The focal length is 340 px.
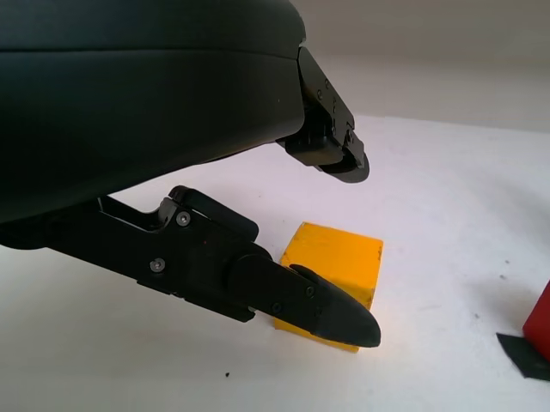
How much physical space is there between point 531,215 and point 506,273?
0.095 meters

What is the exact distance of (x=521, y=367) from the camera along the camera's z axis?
18.1 centimetres

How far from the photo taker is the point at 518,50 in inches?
19.41

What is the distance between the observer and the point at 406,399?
0.164 m

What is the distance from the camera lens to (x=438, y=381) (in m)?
0.172

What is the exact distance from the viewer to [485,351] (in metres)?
0.188

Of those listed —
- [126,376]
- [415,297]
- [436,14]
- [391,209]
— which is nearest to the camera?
[126,376]

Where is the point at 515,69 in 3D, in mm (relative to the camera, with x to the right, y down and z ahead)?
(364, -202, 505)

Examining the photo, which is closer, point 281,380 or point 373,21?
point 281,380

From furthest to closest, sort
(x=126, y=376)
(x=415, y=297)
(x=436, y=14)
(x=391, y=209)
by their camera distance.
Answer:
(x=436, y=14), (x=391, y=209), (x=415, y=297), (x=126, y=376)

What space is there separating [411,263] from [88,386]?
0.677ft

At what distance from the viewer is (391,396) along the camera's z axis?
165 millimetres

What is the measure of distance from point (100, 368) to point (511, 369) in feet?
0.704

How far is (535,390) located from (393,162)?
0.245 m

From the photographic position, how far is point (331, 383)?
167 millimetres

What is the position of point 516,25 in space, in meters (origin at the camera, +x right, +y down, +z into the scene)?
(0.347, -0.255, 0.479)

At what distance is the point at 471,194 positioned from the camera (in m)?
0.321

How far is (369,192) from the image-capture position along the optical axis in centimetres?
31.7

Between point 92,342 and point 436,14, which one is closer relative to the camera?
point 92,342

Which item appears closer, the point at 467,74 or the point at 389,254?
the point at 389,254

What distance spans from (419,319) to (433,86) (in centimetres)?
44.1

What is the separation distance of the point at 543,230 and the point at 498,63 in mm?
342

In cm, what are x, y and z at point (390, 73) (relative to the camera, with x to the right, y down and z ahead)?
(18.3, -20.5, 52.9)
